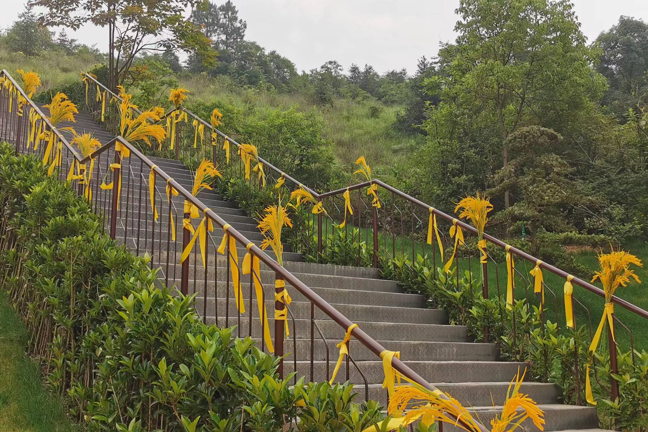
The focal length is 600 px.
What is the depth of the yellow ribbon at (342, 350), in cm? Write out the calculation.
Endpoints: (351, 323), (330, 383)
Actual size ≈ 28.7 cm
Apparent size = √((351 - 330)² + (383 - 323)²) = 64 px
Depth = focal length × actual size / apparent size = 600 × 28.7 / 64 = 269.1 cm
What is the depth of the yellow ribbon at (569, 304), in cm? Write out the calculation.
Endpoints: (568, 274), (568, 327)
Actual size ≈ 37.0 cm
Apparent size = 327 - 274 = 53 px
Depth = focal length × actual size / apparent size = 600 × 37.0 / 53 = 418.9 cm
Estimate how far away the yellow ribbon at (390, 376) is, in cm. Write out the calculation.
Endpoints: (389, 350), (390, 396)
Actual size ≈ 18.7 cm
Apparent size = √((390 - 389)² + (396 - 350)²) = 46 px
Depth = focal length × actual size / apparent size = 600 × 18.7 / 46 = 243.9 cm
